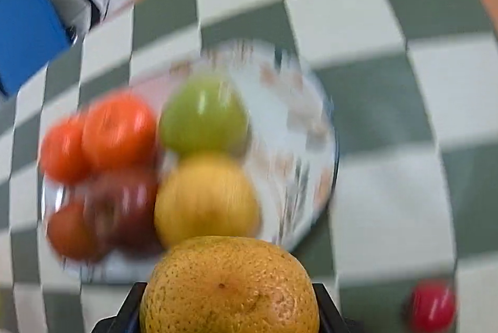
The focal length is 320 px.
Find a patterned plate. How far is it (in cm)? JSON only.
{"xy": [292, 151], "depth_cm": 20.6}
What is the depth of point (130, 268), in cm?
23.9
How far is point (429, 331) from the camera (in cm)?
15.2
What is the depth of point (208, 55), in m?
0.221
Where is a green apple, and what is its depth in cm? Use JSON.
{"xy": [204, 115], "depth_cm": 18.7}
